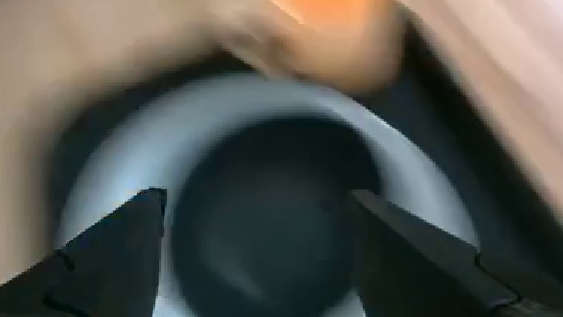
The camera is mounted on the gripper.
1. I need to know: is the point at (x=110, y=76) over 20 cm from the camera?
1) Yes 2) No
1) Yes
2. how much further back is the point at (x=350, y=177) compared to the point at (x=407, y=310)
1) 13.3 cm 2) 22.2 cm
2) 22.2 cm
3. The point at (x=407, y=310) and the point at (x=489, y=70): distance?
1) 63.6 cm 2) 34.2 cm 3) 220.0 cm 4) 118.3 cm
2) 34.2 cm
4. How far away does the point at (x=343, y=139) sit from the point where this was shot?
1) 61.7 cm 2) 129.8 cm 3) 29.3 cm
3) 29.3 cm
